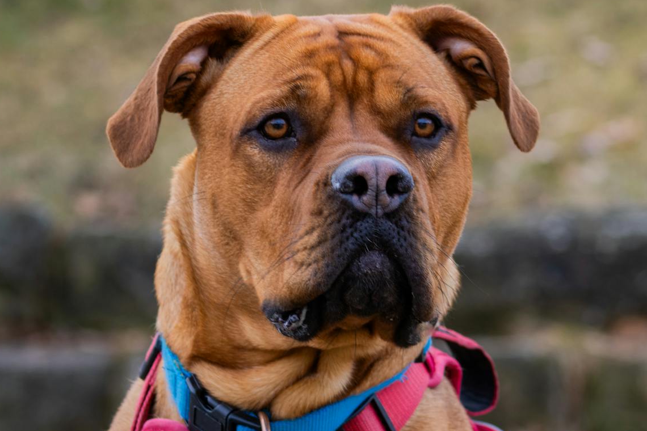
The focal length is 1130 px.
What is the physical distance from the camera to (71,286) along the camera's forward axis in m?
7.85

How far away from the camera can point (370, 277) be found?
2.67 meters

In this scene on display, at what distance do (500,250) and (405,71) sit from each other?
15.6 feet

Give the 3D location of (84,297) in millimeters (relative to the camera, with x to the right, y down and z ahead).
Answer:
(-1642, 566, 7827)

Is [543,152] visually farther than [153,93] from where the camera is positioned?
Yes

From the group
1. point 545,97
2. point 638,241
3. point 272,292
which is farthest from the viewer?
point 545,97

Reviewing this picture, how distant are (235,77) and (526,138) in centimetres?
80

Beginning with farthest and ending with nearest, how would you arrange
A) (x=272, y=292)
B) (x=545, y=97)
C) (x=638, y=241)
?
(x=545, y=97), (x=638, y=241), (x=272, y=292)

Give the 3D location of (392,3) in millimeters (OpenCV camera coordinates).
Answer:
(615, -1890, 10083)

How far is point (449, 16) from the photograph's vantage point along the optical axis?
3.12 meters

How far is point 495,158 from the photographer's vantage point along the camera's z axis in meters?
8.65

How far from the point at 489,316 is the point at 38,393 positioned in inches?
118

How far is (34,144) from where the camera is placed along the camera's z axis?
29.4 ft

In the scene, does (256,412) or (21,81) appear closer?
(256,412)

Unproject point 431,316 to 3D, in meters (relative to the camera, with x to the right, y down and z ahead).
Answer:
(0.26, 0.25, 2.76)

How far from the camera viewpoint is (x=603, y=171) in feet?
27.7

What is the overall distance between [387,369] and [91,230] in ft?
17.3

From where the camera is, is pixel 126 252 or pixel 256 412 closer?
pixel 256 412

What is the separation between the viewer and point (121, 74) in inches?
382

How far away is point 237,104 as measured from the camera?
9.50 ft

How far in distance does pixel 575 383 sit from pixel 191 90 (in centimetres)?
489

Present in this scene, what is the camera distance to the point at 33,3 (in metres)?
10.6

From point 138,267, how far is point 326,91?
16.6 ft
